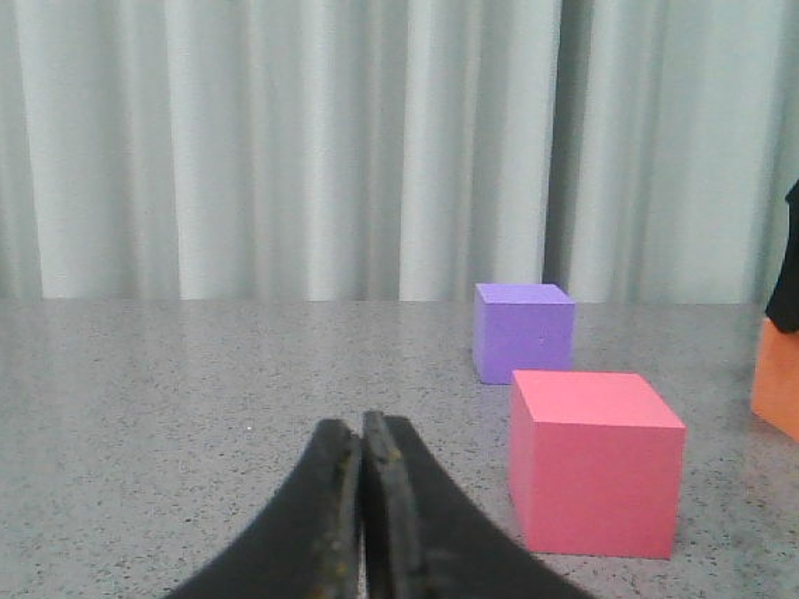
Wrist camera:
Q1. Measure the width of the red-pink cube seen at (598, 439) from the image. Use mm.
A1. Close to 76 millimeters.

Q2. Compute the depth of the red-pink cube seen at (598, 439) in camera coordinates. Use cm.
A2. It's roughly 28.1 centimeters from the lens.

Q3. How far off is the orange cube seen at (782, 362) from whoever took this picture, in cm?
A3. It's roughly 41.0 centimeters from the lens.

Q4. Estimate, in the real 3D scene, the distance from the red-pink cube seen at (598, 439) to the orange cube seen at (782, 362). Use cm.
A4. It's about 20.2 centimeters.

